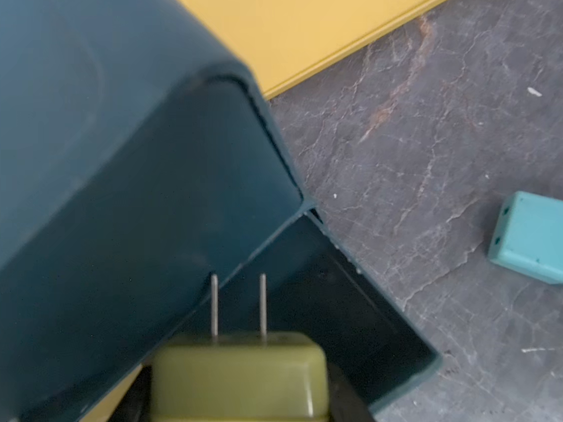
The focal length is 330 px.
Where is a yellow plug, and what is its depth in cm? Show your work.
Pixel: (238, 384)
Edge pixels: (151, 380), (328, 380)
Span in the image = 328 - 151 = 177 px
Actual span ≈ 4.0 cm
Depth = focal length * actual span / span in the image = 330 * 4.0 / 177 = 7.5 cm
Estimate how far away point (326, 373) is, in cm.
7.9
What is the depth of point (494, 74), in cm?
23.5
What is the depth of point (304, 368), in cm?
7.5
